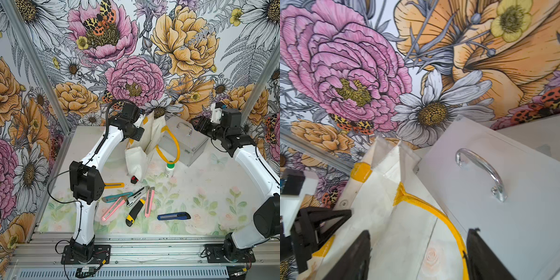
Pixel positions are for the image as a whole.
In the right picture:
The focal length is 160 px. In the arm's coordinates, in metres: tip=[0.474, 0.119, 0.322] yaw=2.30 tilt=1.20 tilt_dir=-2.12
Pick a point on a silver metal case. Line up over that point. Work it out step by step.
Silver metal case: pixel (537, 206)
Spot straight below the gripper: (493, 255)
Gap right in the picture ≈ 0.066 m
Gap up in the picture ≈ 0.047 m
Picture right, in the arm's axes = (cos(yaw), sin(yaw)) = (cos(2.30), sin(2.30)) = (-0.666, 0.746)
Picture up, in the arm's axes = (-sin(yaw), cos(yaw)) = (-0.746, -0.666)
Move = gap right × picture right + gap up × picture up = 0.066 × (-0.666, 0.746) + 0.047 × (-0.746, -0.666) = (-0.079, 0.018) m
Goal = tip + move = (0.474, 0.119) + (-0.079, 0.018) = (0.395, 0.137) m
Distance to move = √((-0.079)² + 0.018²) = 0.081 m
Lined up before the move (within 0.02 m)? 0.081 ≥ 0.02, so no
